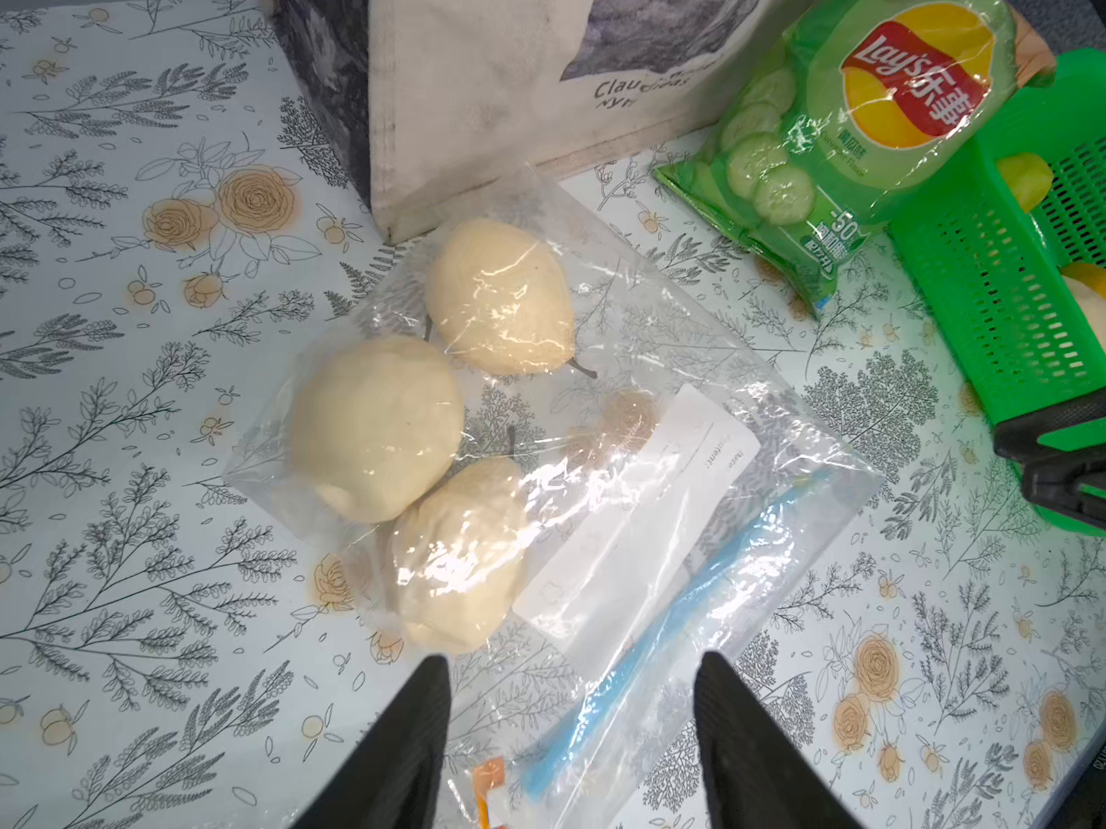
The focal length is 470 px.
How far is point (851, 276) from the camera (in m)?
0.40
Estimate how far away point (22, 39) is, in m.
0.25
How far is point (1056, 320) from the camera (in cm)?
33.3
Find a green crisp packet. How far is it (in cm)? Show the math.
Pixel: (883, 79)
Endpoints: (776, 43), (929, 175)
Apparent span = sqrt((929 - 776)^2 + (175 - 43)^2) = 202 px
True span ≈ 12.7 cm
Distance = focal length * true span / apparent span = 470 * 12.7 / 202 = 29.5 cm
